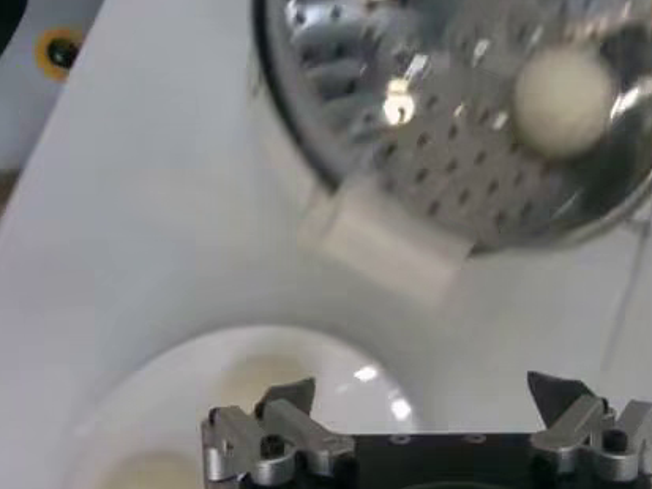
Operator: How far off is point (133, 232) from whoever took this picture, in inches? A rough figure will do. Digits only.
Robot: 18
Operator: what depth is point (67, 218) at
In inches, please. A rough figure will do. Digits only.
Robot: 17
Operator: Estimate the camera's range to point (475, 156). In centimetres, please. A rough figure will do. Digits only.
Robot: 36
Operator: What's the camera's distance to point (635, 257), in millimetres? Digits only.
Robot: 558
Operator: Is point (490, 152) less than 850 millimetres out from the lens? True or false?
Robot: True.
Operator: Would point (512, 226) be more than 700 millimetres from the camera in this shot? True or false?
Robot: False.
